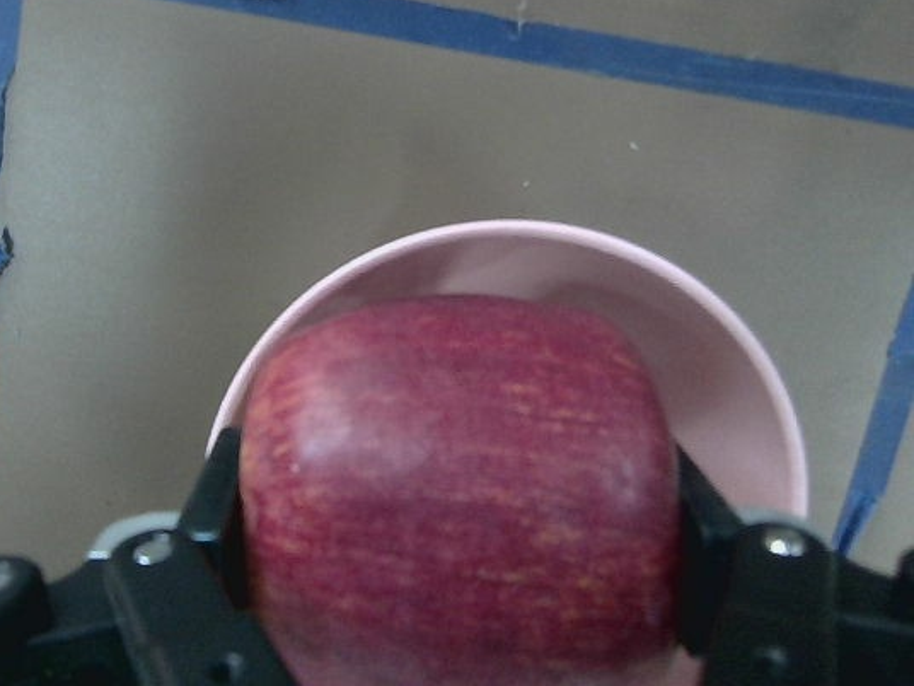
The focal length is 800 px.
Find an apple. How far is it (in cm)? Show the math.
Location: (457, 459)
Edges: (241, 490), (676, 490)
Size in the image = 676 - 241 = 435 px
Real size ≈ 6.8 cm
Distance = focal length · real size / size in the image = 800 · 6.8 / 435 = 12.5 cm
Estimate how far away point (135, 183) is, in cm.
20.4
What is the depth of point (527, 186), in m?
0.202
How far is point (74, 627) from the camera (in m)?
0.098
